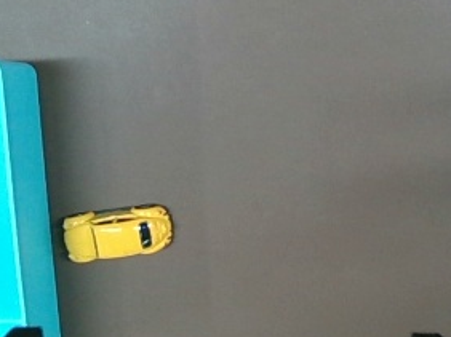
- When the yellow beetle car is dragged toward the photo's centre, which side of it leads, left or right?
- right
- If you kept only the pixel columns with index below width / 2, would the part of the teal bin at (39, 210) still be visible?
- yes
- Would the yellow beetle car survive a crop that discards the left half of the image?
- no
